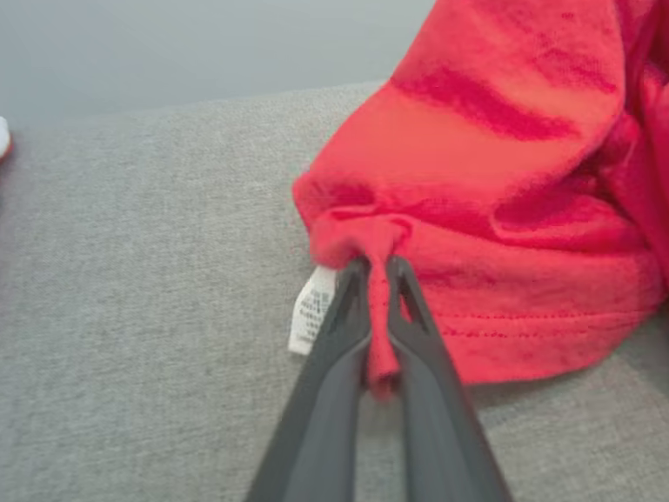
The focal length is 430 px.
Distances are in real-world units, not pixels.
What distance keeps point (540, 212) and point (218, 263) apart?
4.96 inches

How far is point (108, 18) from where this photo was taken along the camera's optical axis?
1.675 feet

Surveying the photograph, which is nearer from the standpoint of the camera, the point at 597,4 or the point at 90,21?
the point at 597,4

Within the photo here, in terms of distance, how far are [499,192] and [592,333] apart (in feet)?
0.189

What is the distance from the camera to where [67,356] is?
0.157m

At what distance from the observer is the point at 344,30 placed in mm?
569

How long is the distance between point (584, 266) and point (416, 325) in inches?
3.06

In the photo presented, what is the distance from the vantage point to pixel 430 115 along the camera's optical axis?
14.6 centimetres

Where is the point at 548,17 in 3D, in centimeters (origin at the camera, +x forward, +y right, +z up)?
(13.8, 7.3, 8.0)

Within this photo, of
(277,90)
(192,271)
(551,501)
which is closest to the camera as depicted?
(551,501)

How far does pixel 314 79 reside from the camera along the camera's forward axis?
607 millimetres

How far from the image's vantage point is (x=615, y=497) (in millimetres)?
113

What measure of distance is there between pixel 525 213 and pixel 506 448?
0.071 metres

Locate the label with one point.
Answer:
(311,317)

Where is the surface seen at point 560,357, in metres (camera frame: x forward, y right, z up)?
(0.129, 0.071, -0.034)

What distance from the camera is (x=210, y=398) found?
14.2 centimetres

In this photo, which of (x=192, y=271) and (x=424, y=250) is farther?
(x=192, y=271)

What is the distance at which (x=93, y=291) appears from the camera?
17.7 centimetres
